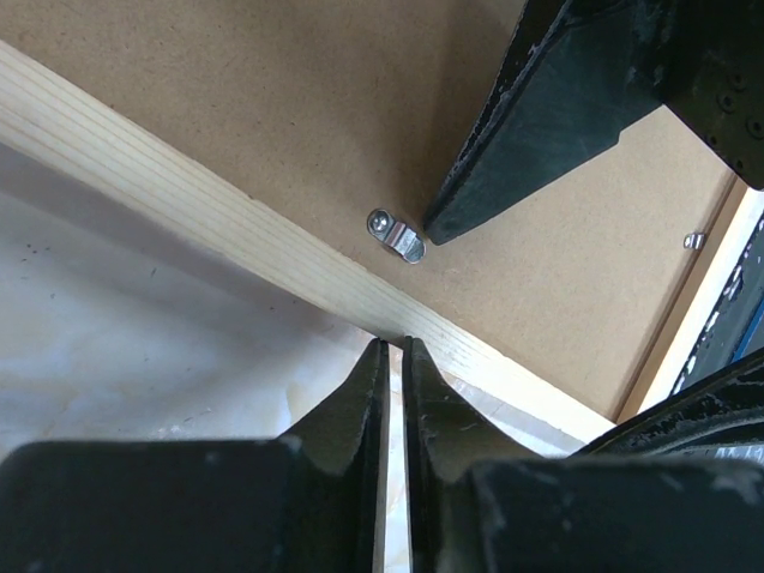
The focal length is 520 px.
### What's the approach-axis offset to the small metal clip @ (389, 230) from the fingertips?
Approximately 0.025 m.

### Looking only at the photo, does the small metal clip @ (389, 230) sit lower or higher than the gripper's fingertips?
Higher.

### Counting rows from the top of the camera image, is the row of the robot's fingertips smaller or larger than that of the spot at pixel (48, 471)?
Smaller.

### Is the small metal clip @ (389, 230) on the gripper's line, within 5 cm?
yep

